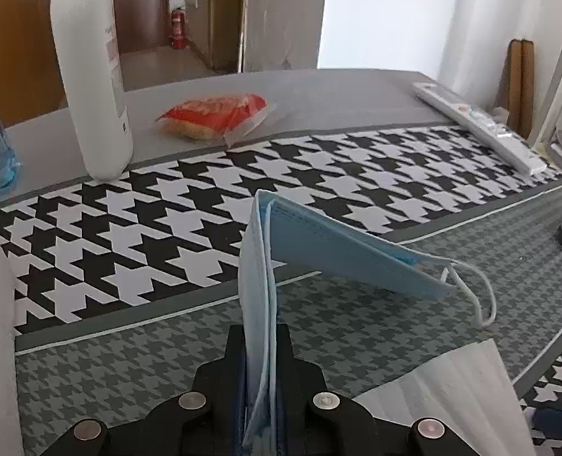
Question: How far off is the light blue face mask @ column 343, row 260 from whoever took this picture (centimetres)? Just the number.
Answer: 14.0

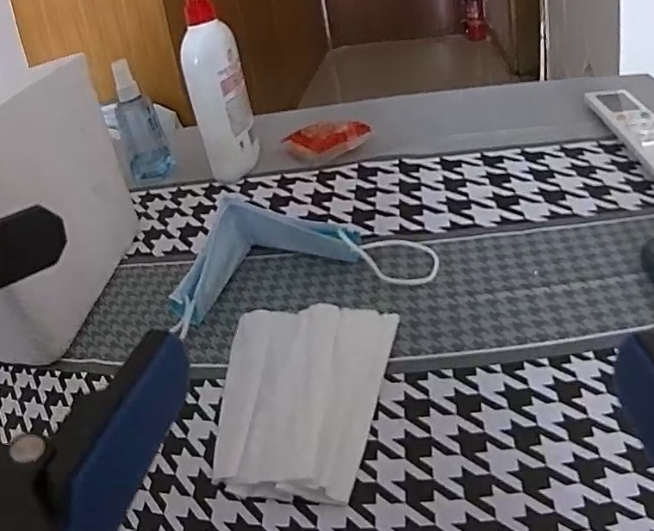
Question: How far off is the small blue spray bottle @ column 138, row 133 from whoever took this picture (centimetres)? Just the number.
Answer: 50.4

